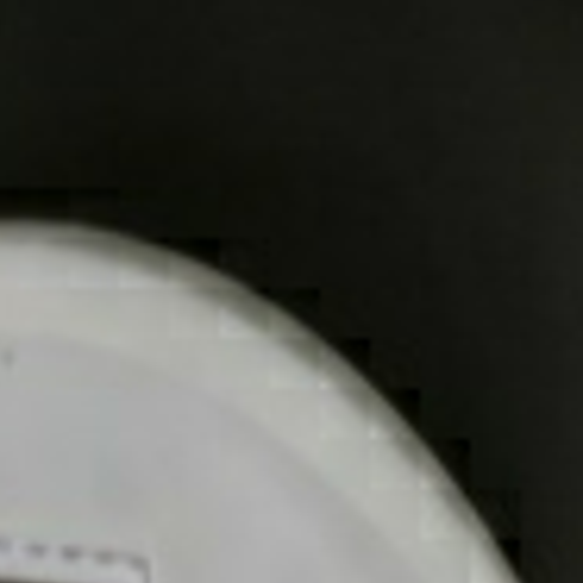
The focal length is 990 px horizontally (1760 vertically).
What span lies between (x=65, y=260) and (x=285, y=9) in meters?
0.04

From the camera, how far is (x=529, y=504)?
0.461ft

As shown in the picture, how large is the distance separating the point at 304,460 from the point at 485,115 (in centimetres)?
3.7

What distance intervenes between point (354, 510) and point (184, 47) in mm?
43

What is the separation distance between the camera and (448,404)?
140mm

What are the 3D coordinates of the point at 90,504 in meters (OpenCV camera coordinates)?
(-0.027, 0.016, 0.136)

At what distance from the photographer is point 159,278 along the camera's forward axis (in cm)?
12.3

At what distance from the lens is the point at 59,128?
140 mm

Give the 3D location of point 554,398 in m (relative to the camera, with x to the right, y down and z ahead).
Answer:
(0.038, 0.009, 0.140)

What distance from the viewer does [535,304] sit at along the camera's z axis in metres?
0.14

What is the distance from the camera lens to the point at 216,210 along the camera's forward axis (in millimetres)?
140

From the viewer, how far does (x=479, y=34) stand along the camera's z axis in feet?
0.45

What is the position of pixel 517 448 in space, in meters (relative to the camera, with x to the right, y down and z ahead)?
(0.032, 0.013, 0.140)

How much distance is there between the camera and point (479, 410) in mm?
140

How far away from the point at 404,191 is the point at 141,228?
37 millimetres

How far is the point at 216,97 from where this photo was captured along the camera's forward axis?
5.47 inches
